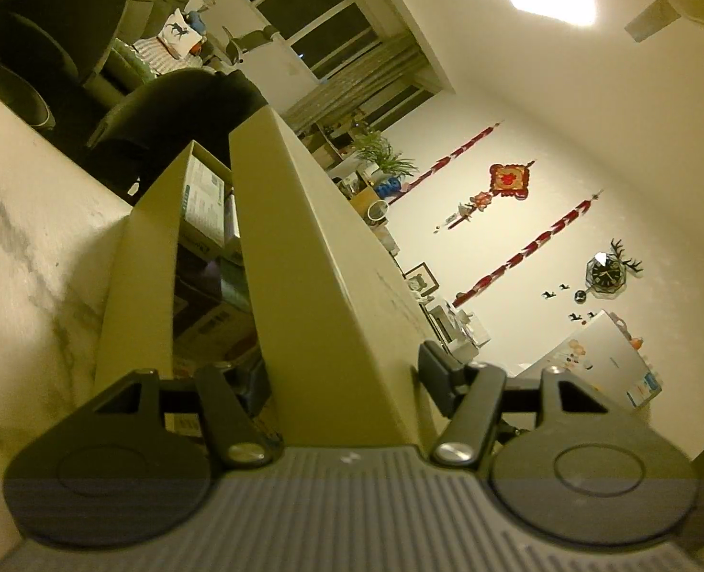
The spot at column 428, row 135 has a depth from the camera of 3.12 m.
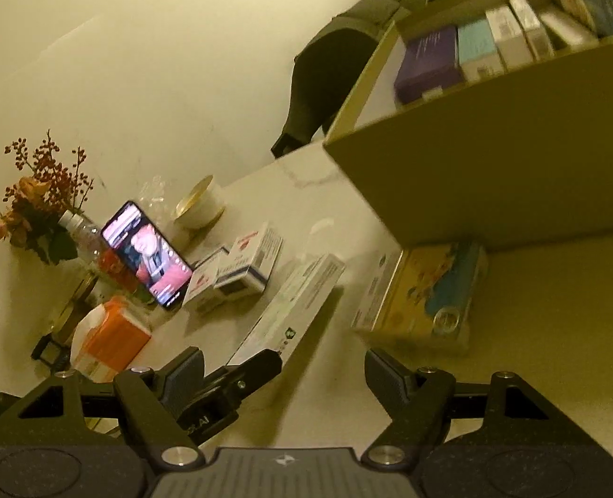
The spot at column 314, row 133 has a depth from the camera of 1.28 m.
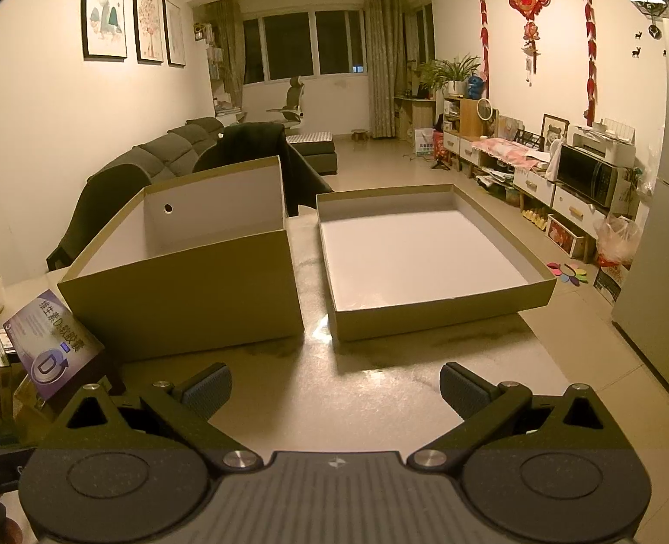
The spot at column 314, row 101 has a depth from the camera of 4.25 m.
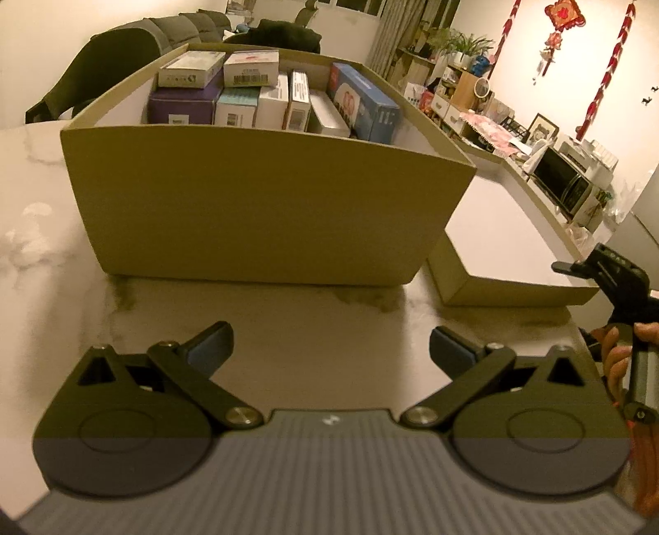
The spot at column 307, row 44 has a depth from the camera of 0.67 m.
